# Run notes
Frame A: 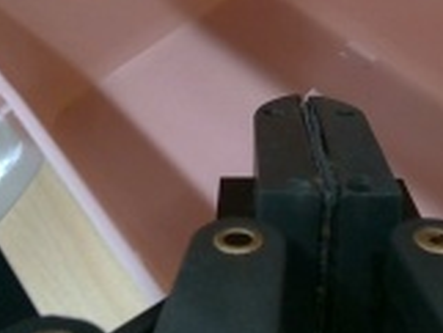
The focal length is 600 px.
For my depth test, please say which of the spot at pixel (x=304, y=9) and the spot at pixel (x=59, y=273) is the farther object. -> The spot at pixel (x=304, y=9)
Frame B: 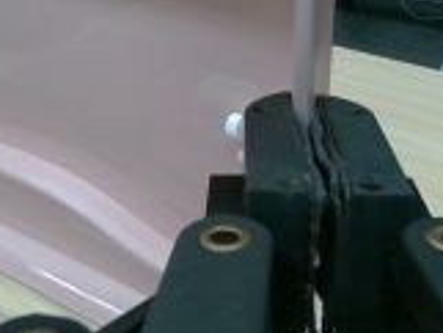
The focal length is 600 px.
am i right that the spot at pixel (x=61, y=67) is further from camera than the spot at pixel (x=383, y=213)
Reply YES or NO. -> YES
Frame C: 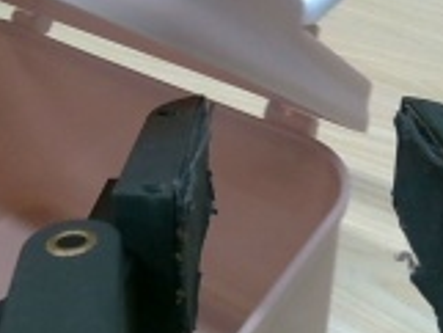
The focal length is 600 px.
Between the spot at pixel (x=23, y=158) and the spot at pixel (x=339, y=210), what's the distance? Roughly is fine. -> 0.22 m
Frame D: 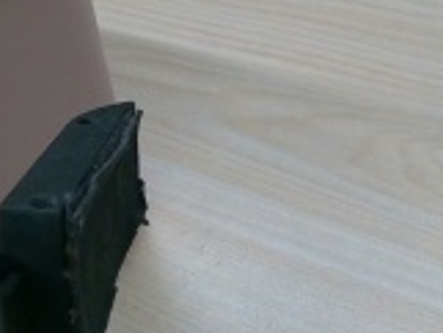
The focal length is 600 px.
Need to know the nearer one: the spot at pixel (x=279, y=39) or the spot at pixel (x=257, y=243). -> The spot at pixel (x=257, y=243)
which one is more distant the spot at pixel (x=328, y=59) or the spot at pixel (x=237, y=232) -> The spot at pixel (x=328, y=59)
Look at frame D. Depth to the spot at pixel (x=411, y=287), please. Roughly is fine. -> 0.20 m
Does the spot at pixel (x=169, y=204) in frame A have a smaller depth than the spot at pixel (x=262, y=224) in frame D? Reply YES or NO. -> NO
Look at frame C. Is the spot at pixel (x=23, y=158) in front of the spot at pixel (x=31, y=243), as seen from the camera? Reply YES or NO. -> NO
